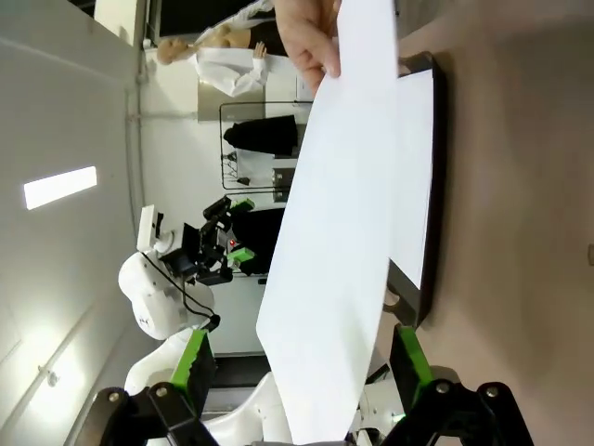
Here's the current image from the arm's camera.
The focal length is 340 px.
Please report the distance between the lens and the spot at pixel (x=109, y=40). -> 264 centimetres
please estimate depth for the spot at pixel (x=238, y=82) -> 178 centimetres
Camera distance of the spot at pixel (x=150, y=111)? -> 365 centimetres
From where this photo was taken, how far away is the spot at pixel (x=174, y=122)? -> 373 centimetres
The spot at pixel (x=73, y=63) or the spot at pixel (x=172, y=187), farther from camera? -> The spot at pixel (x=172, y=187)
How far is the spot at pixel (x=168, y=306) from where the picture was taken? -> 58 centimetres
